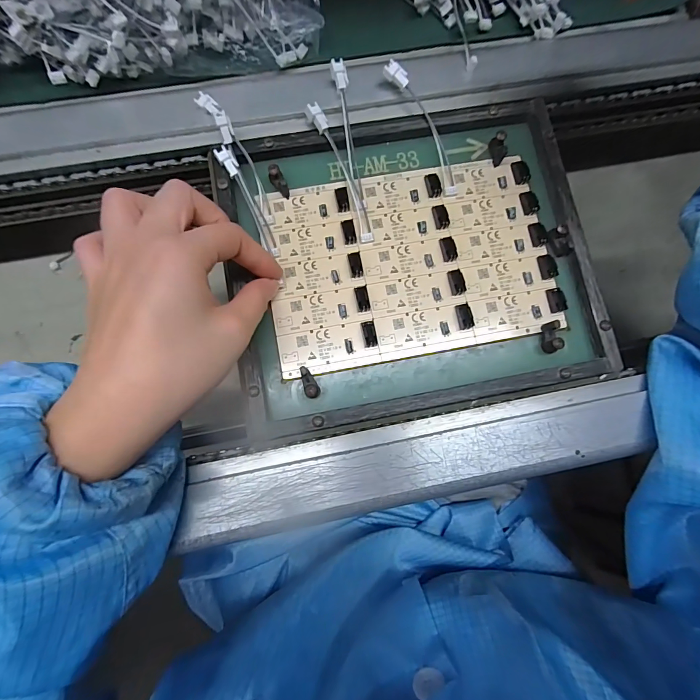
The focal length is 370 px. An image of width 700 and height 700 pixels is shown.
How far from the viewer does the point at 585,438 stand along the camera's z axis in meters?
0.229

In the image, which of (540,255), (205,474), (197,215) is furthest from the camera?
(540,255)

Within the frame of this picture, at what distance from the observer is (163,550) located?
0.639 ft

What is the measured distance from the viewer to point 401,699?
222 millimetres

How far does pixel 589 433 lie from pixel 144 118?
364 millimetres

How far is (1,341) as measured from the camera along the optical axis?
33.9 centimetres

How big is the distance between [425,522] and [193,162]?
41.8 centimetres

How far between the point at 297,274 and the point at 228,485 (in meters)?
0.140

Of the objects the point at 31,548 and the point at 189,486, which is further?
the point at 189,486

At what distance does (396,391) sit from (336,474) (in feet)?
0.211

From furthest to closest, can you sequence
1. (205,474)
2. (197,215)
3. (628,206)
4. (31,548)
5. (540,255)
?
1. (628,206)
2. (540,255)
3. (205,474)
4. (197,215)
5. (31,548)

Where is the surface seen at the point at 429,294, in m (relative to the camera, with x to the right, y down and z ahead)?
(0.054, -0.038, 0.249)

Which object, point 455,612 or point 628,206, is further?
point 628,206

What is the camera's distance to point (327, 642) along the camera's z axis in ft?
0.864

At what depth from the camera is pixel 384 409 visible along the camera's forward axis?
229 millimetres

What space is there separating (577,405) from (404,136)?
21.7 centimetres

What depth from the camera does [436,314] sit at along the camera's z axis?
24.8 cm

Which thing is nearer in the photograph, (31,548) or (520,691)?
(31,548)

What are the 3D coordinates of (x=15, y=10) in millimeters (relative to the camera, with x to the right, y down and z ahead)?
(-203, -206, 222)

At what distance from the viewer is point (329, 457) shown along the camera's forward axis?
223 mm

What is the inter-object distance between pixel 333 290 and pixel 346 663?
25.4cm

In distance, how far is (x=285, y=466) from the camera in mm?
220

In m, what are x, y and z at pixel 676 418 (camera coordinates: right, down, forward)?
(0.195, 0.041, 0.219)
